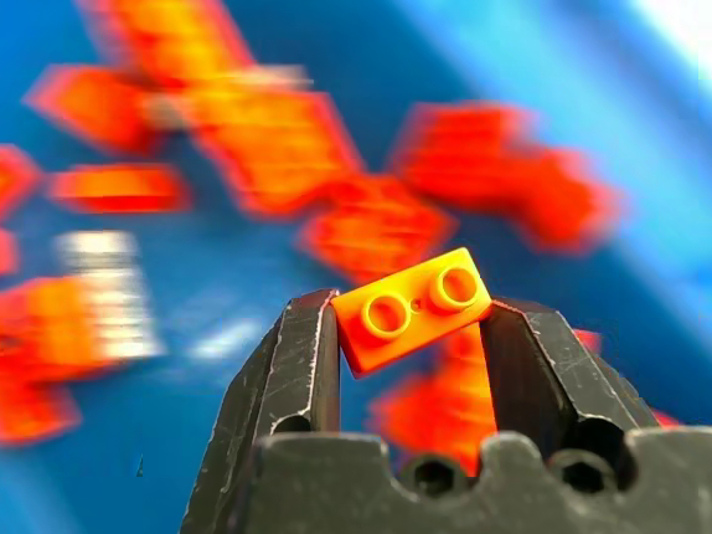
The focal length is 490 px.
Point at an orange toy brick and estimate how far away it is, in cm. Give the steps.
Pixel: (412, 309)
Endpoints: (344, 338), (480, 278)
Apparent size = √((480 - 344)² + (338 - 278)²) = 149 px
Real size ≈ 3.0 cm
Distance = focal length × real size / apparent size = 490 × 3.0 / 149 = 9.9 cm
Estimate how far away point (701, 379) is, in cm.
14.7
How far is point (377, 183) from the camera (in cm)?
16.8
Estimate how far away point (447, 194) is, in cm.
16.2
